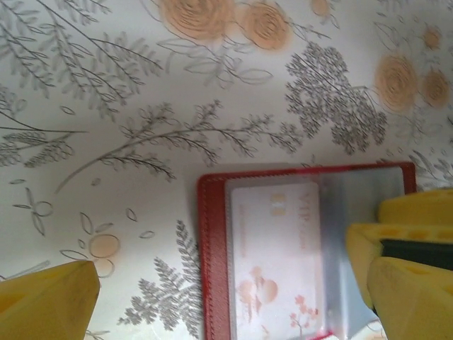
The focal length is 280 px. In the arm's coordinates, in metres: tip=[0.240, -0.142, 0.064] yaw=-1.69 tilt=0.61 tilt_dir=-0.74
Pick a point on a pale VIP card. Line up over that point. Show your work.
Pale VIP card: pixel (276, 237)
Going straight down, the gripper lands at: (197, 242)
Gap right in the image ≈ 0.042 m
Gap up in the image ≈ -0.001 m
Image right, in the arm's axes = (cos(yaw), sin(yaw)) = (cos(-1.69), sin(-1.69)) = (-0.119, -0.993)
Image up, in the arm's axes = (-sin(yaw), cos(yaw)) = (0.993, -0.119)
Move = gap right * image right + gap up * image up = 0.042 * (-0.119, -0.993) + (-0.001) * (0.993, -0.119) = (-0.006, -0.042) m
Goal = tip + move = (0.240, -0.142) + (-0.006, -0.042) = (0.234, -0.184) m
Distance to move = sqrt((-0.006)^2 + (-0.042)^2) = 0.042 m
Lined up before moving (within 0.02 m)? 0.042 >= 0.02, so no
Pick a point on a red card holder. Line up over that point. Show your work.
Red card holder: pixel (211, 193)
Going straight down, the gripper lands at: (197, 242)
Gap right in the image ≈ 0.006 m
Gap up in the image ≈ 0.024 m
Image right, in the arm's axes = (cos(yaw), sin(yaw)) = (cos(-1.69), sin(-1.69)) = (-0.119, -0.993)
Image up, in the arm's axes = (-sin(yaw), cos(yaw)) = (0.993, -0.119)
Move = gap right * image right + gap up * image up = 0.006 * (-0.119, -0.993) + 0.024 * (0.993, -0.119) = (0.023, -0.009) m
Goal = tip + move = (0.240, -0.142) + (0.023, -0.009) = (0.263, -0.151) m
Distance to move = sqrt(0.023^2 + (-0.009)^2) = 0.025 m
Lined up before moving (within 0.02 m)? 0.025 >= 0.02, so no
